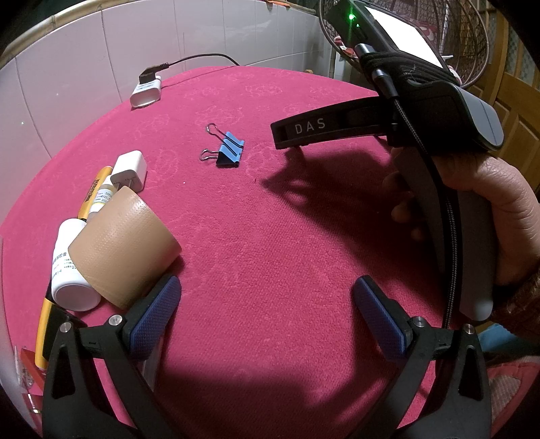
which farther pixel <336, 366> or pixel <312, 182>: Pixel <312, 182>.
which farther pixel <310, 314> or pixel <105, 240>: Pixel <310, 314>.
range pixel <312, 182> to pixel <195, 292>: 11.5 centimeters.
pixel <195, 292> distance to camera: 10.7 centimeters.
camera range to pixel <368, 379>: 7.7 centimeters.
Euclidean pixel <310, 314>–pixel <336, 366>: 3.4 centimeters.
pixel <145, 294> depth (from camera): 9.4 centimeters.
Euclidean distance pixel <368, 379> to pixel <105, 240>: 14.8 centimeters.
